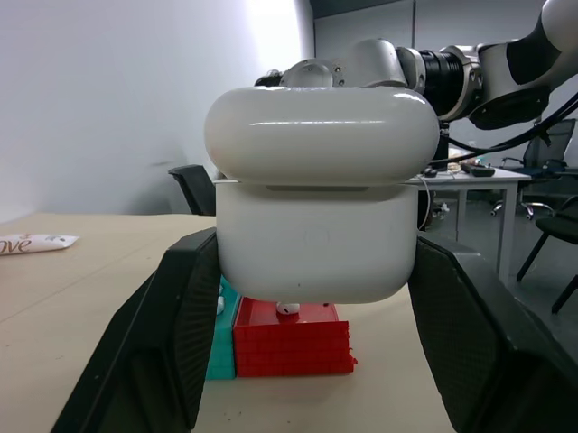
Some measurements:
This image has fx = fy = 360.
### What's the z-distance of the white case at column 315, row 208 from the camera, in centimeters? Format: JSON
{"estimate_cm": 8.2}

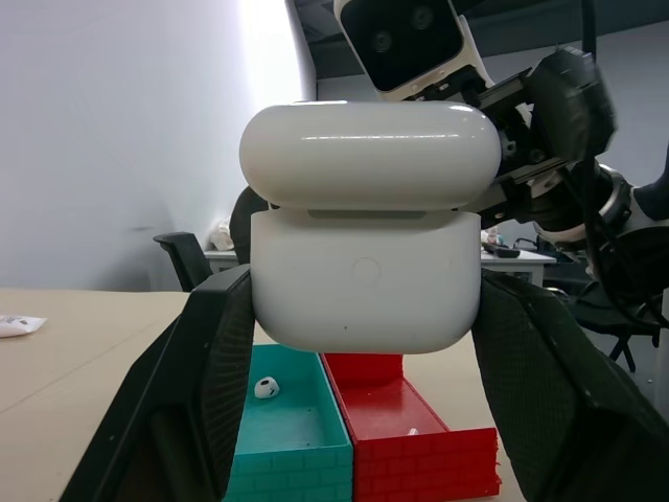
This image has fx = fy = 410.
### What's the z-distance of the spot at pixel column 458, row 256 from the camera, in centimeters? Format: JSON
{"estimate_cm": 8.5}

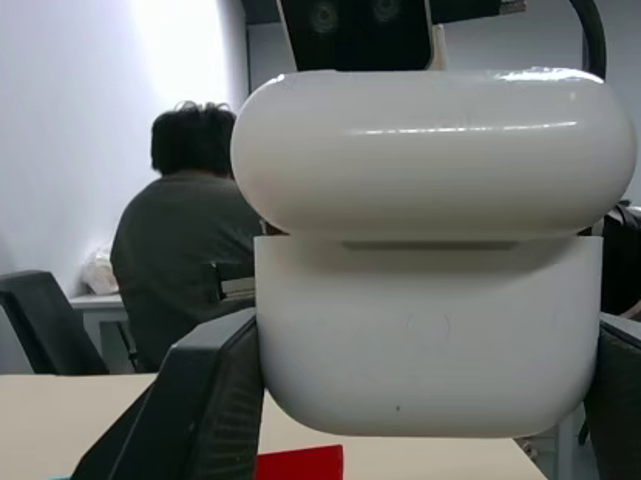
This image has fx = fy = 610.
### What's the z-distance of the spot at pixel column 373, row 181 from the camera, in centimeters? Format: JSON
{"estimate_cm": 7.6}

